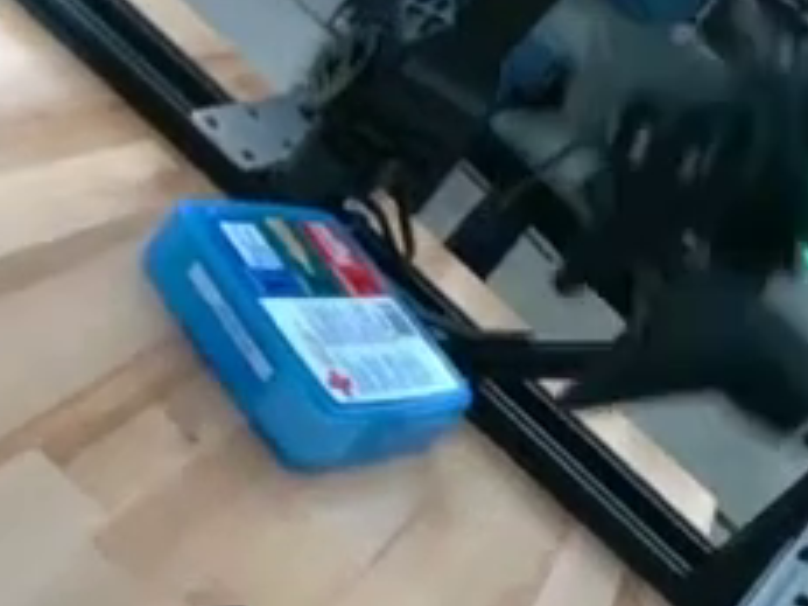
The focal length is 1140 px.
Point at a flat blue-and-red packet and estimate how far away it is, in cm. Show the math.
Pixel: (309, 334)
Opposite edges: (196, 200), (404, 455)
Apparent size = sqrt((404 - 196)^2 + (455 - 200)^2) = 329 px
Actual size ≈ 17.6 cm
Depth = focal length * actual size / apparent size = 1140 * 17.6 / 329 = 61.0 cm
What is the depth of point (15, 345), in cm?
50.5
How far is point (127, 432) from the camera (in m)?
0.516
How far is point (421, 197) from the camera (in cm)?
73.0
